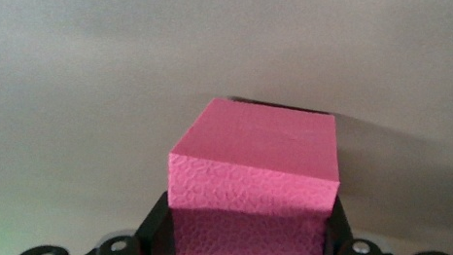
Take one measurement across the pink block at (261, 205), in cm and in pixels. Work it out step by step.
True size ≈ 5.7 cm
Edges: (169, 192), (327, 215)
Size in pixels = √((327 − 169)² + (215 − 192)²) = 160 px
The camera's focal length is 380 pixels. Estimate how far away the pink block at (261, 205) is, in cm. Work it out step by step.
Depth = focal length × true size ÷ size in pixels = 380 × 5.7 ÷ 160 = 13.5 cm
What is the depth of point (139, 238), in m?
0.119
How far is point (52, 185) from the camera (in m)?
0.237
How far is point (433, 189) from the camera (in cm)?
18.7
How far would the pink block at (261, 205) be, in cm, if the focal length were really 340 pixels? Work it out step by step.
Depth = focal length × true size ÷ size in pixels = 340 × 5.7 ÷ 160 = 12.1 cm
